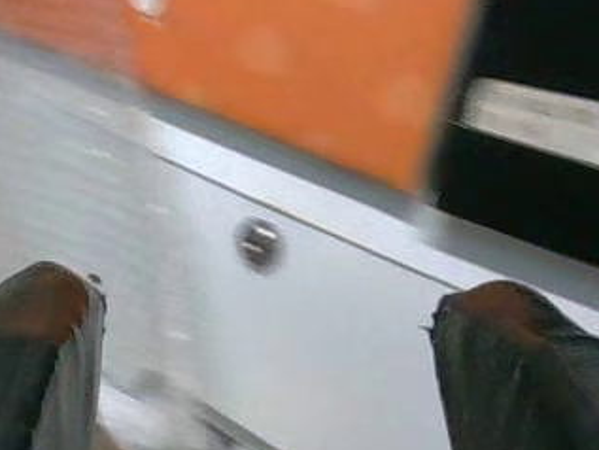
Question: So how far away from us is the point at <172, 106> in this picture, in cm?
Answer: around 32.0 centimeters

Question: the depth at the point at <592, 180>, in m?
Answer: around 0.241 meters

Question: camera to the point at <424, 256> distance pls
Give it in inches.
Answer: around 11.1 inches

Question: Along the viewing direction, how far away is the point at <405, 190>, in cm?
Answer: around 27.6 centimeters

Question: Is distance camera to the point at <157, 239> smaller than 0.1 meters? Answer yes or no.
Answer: no

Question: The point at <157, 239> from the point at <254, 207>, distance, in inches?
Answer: around 2.2 inches

